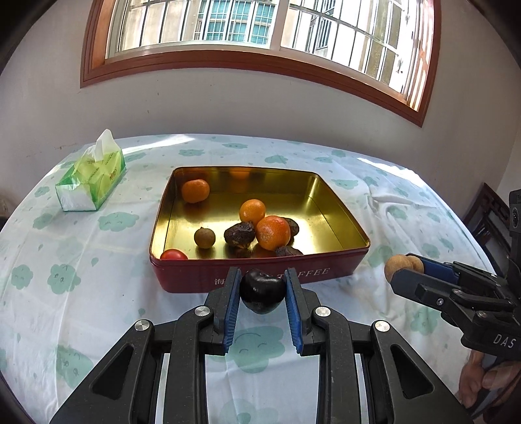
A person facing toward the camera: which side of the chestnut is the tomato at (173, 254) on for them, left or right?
Right

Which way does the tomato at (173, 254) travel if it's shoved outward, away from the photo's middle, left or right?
Left

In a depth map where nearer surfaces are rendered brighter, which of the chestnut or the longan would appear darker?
The longan

